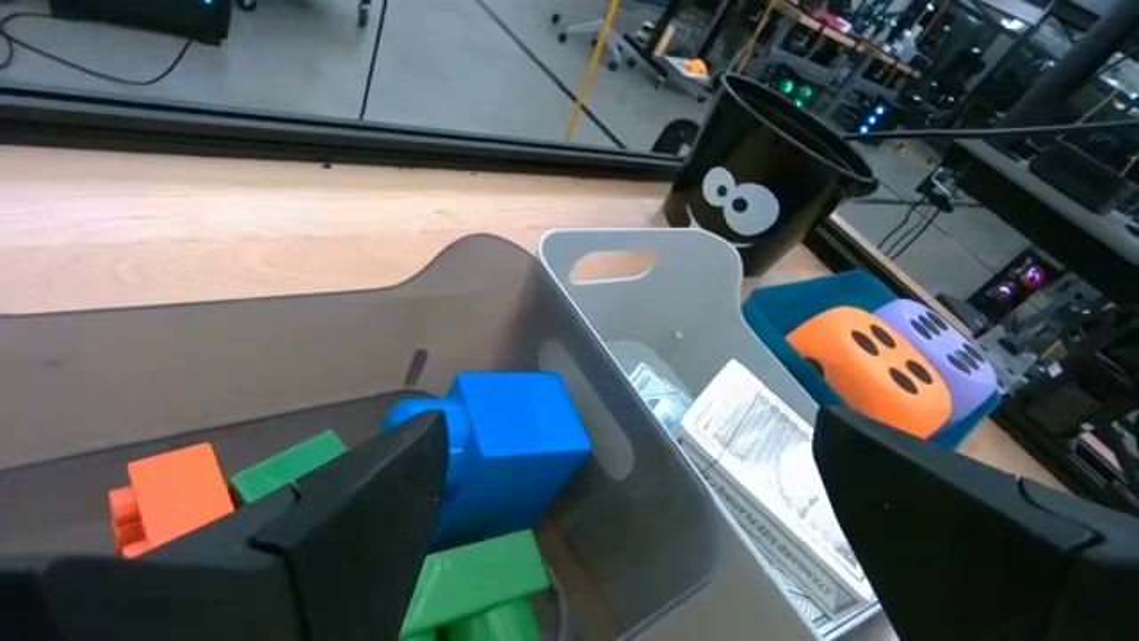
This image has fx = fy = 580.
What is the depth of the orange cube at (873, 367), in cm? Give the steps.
True size ≈ 7.8 cm
Opposite edges: (820, 314), (936, 430)
Size in the image = √((936 − 820)² + (430 − 314)²) = 164 px
Distance from the camera = focal length × true size ÷ size in the image = 580 × 7.8 ÷ 164 = 27.6 cm
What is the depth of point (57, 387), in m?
0.159
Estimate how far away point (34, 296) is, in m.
0.209
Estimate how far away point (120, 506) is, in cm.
14.9
